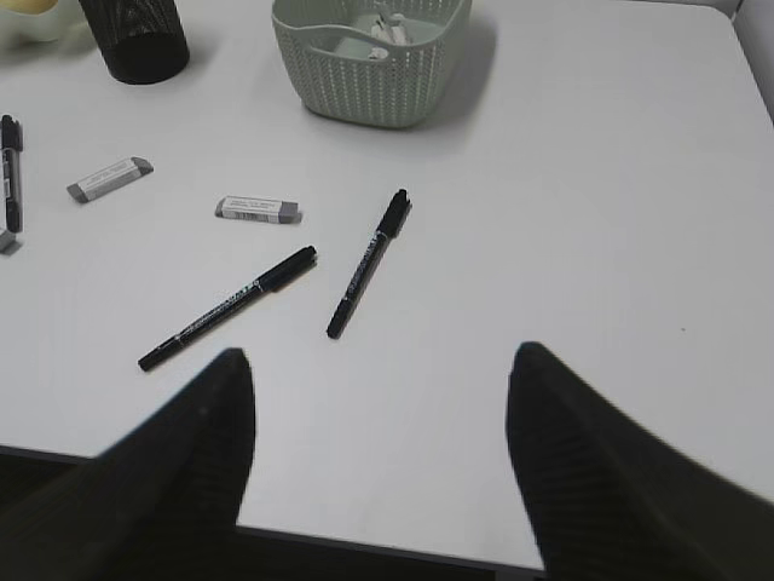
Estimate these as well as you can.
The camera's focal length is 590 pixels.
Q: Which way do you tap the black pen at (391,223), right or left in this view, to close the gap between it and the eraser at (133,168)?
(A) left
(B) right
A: A
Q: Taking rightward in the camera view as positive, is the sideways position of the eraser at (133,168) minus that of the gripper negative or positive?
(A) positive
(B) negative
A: B
